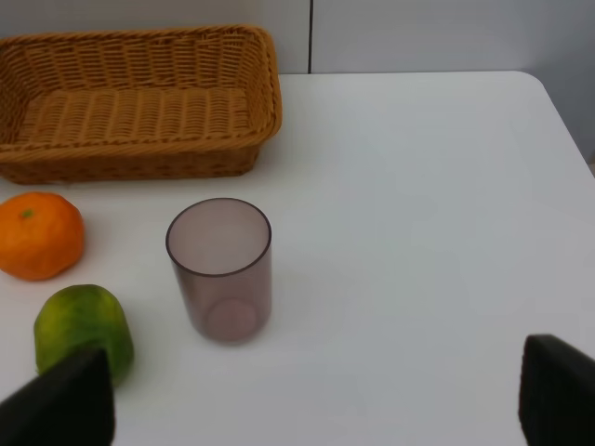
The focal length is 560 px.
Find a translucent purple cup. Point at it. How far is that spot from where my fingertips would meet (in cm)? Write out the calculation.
Where the fingertips would meet: pixel (317, 370), depth ≈ 12.0 cm
Translucent purple cup: pixel (218, 241), depth ≈ 40.8 cm
Forward = object depth − fingertip depth = 40.8 − 12.0 = 28.8 cm
Right of the fingertips ≈ -6.1 cm
Down from the fingertips ≈ -2.0 cm
Straight-line distance = √(forward² + right² + down²) = √(28.8² + (-6.1)² + (-2.0)²) = 29.5 cm
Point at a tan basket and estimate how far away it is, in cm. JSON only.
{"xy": [170, 102], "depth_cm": 64.7}
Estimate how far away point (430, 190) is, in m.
0.549
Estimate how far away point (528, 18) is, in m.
0.651
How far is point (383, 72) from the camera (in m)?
0.699
